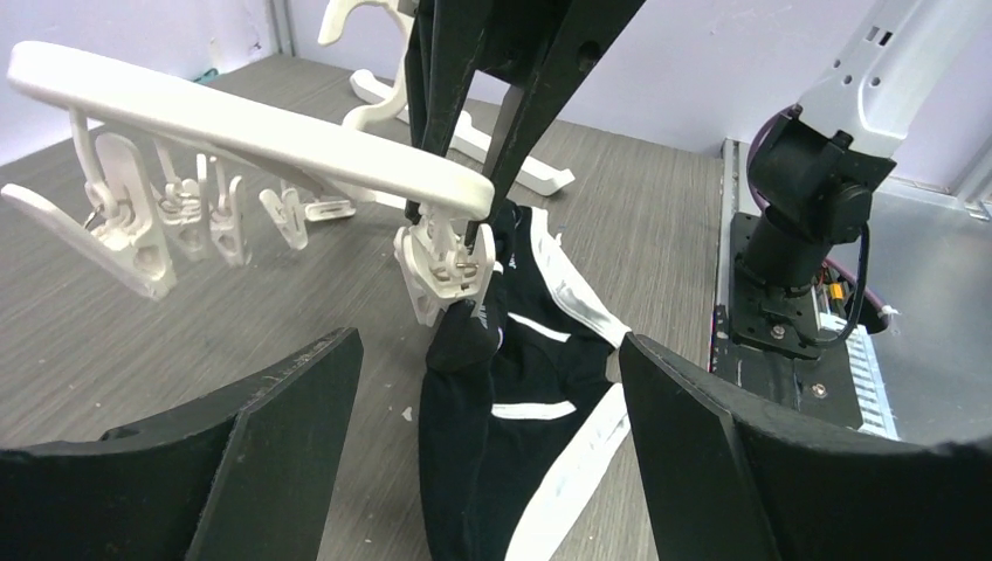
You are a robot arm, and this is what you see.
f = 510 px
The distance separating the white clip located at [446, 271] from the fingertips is 3.5 centimetres.
